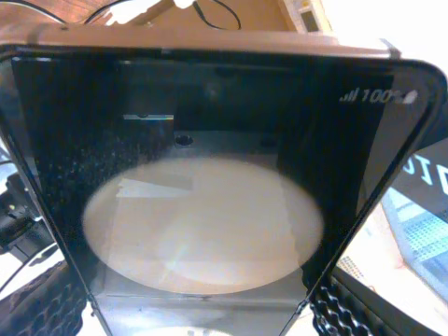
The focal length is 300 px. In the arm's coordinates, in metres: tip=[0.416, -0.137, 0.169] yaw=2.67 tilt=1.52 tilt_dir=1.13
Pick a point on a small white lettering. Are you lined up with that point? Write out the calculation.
Small white lettering: at (376, 95)
Going straight down, the gripper lands at: (200, 275)
Offset right in the picture ~ 0.058 m
Offset up in the picture ~ 0.022 m
Picture right, in the arm's axes = (cos(yaw), sin(yaw)) = (cos(2.67), sin(2.67)) = (-0.891, 0.454)
Picture up, in the arm's axes = (-sin(yaw), cos(yaw)) = (-0.454, -0.891)
Move = offset right * picture right + offset up * picture up = 0.058 * (-0.891, 0.454) + 0.022 * (-0.454, -0.891) = (-0.062, 0.007) m
New position = tip + move = (0.416, -0.137) + (-0.062, 0.007) = (0.354, -0.130) m
Distance to move = sqrt((-0.062)**2 + 0.007**2) = 0.062 m
Lined up (within 0.02 m)? 0.062 >= 0.02, so no
